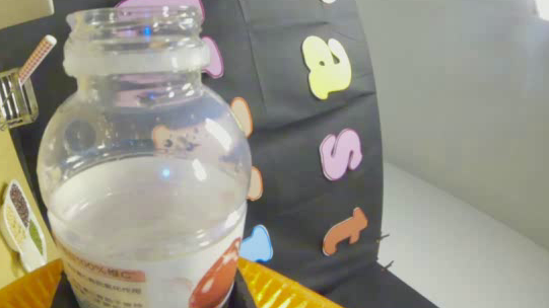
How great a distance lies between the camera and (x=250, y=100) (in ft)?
3.206

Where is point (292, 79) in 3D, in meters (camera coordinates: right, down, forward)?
(0.069, -0.278, 1.087)

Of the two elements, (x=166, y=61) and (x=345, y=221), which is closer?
(x=166, y=61)

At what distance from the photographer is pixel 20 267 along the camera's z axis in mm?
280

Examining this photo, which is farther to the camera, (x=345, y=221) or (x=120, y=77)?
(x=345, y=221)

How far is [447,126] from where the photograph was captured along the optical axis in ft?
5.363

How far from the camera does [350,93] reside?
1315mm

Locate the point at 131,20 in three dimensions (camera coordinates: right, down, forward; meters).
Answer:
(-0.033, -0.038, 0.070)

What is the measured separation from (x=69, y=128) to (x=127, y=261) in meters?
0.044

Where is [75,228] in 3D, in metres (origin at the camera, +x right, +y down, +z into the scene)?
(-0.050, 0.024, 0.074)

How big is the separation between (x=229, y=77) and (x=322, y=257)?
897mm

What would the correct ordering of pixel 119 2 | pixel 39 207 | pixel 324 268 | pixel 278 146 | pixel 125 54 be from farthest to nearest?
pixel 324 268, pixel 278 146, pixel 119 2, pixel 39 207, pixel 125 54

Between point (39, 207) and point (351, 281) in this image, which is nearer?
point (39, 207)

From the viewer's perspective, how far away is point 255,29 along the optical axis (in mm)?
967

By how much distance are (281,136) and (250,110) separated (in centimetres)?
15.6

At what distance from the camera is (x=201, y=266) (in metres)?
0.088

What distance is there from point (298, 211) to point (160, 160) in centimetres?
112.8

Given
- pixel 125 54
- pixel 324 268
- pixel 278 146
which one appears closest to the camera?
pixel 125 54

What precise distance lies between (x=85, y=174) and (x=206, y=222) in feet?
0.113

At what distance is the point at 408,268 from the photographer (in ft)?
4.687

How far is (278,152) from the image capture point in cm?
107.4

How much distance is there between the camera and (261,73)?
3.267ft

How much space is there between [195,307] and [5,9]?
1.507 ft
